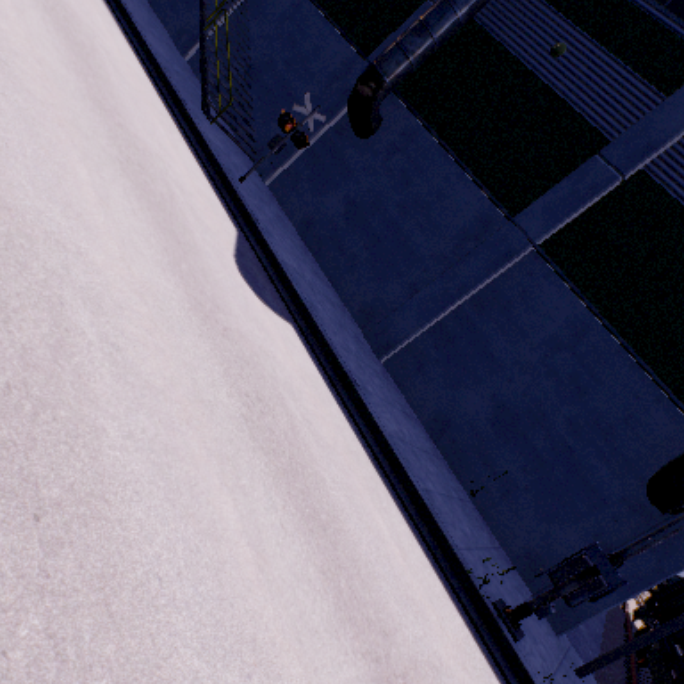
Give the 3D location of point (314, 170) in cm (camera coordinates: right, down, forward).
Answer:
(-95, -549, 1939)

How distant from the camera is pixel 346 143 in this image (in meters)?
19.1

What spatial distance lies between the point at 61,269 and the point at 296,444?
3.54 metres

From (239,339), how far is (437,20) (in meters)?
13.1

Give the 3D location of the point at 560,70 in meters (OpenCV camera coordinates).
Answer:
(5.84, -7.19, 16.61)

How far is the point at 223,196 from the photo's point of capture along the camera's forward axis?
45.5ft

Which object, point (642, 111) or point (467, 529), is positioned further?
point (642, 111)

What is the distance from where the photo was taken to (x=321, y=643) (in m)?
4.78

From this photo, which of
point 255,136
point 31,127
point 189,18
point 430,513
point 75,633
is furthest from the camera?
point 189,18

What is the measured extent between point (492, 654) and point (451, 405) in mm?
7267

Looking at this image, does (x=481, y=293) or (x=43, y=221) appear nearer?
(x=43, y=221)

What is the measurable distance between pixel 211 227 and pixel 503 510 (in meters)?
9.24

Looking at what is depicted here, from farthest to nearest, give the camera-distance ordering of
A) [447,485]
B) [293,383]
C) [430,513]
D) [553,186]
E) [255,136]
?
[255,136]
[553,186]
[447,485]
[430,513]
[293,383]

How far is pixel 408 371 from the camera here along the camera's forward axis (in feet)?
51.5

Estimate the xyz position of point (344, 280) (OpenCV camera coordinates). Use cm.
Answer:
(4, -175, 1755)

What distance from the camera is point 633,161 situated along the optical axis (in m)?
14.7

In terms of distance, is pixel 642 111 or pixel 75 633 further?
pixel 642 111

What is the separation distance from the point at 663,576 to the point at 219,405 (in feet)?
34.3

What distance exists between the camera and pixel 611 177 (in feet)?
48.6

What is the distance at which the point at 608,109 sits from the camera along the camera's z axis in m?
15.6

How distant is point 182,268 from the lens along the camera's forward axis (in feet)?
27.1

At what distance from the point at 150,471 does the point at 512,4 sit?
1839 centimetres

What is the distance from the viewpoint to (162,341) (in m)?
6.17
